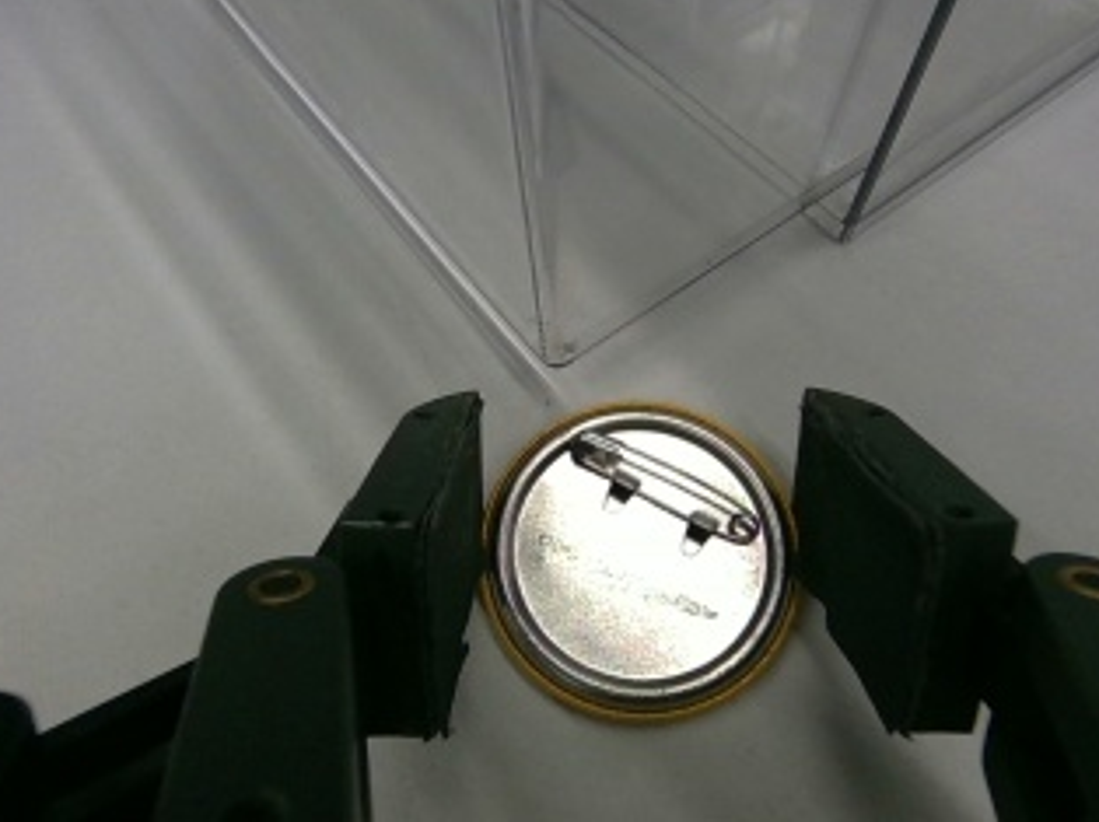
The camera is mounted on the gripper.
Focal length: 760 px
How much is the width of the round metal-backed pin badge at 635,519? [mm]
About 35mm

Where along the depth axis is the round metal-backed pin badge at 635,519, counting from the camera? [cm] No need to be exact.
About 9cm

